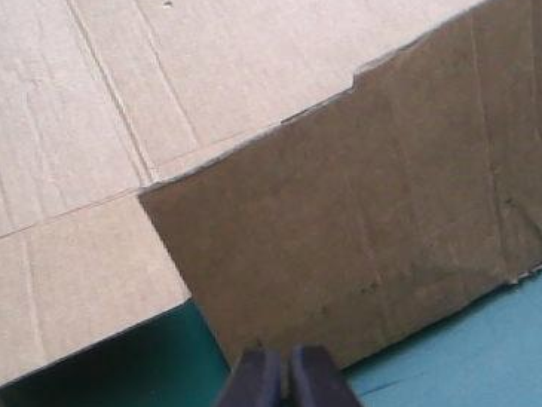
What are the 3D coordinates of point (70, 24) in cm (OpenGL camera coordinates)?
(-9.5, 8.5, -34.9)

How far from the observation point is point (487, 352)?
23.5cm

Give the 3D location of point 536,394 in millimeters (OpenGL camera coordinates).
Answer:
(81, -59, -225)

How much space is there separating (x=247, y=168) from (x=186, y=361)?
0.318 ft

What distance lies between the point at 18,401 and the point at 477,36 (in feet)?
0.62

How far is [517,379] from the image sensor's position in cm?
22.9

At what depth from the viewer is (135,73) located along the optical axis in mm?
326

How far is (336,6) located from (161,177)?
0.11 m

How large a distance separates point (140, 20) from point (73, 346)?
0.546 ft

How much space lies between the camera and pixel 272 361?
0.11 meters

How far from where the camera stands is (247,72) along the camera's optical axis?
1.033 feet

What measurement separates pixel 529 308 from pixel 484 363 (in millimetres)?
24

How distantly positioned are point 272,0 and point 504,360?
18.9cm

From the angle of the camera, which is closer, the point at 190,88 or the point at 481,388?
the point at 481,388

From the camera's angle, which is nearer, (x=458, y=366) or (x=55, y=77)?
(x=458, y=366)

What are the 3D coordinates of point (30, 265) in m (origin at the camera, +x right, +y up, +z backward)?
(-0.089, -0.023, -0.274)

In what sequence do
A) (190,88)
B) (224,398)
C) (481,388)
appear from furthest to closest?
(190,88) → (481,388) → (224,398)

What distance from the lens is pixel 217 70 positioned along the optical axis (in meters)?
0.32

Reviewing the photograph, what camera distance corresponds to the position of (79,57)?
0.34 m

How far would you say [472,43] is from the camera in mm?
187

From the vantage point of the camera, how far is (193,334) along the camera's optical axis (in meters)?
0.26

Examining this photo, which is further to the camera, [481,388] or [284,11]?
[284,11]

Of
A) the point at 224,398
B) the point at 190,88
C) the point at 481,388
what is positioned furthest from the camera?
the point at 190,88
